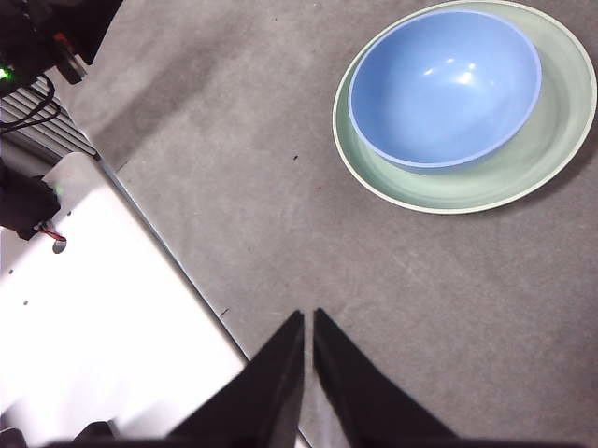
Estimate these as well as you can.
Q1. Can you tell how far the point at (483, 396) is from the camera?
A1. about 28.6 cm

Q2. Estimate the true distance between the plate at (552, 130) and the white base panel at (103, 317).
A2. about 42.8 cm

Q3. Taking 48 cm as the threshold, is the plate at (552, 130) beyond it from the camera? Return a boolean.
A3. false

